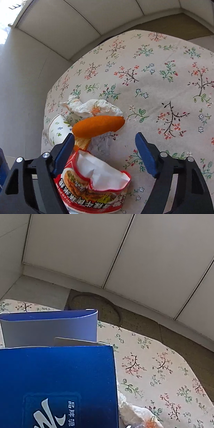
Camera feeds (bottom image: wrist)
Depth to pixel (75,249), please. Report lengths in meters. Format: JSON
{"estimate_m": 0.889}
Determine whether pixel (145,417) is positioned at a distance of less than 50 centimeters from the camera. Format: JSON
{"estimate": true}
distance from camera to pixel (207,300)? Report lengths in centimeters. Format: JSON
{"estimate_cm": 99.0}
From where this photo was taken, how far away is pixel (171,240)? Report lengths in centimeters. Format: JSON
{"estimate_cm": 83.8}
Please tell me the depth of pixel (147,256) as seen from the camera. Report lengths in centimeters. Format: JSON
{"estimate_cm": 89.2}
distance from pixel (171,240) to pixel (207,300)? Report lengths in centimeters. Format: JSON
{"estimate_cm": 35.1}
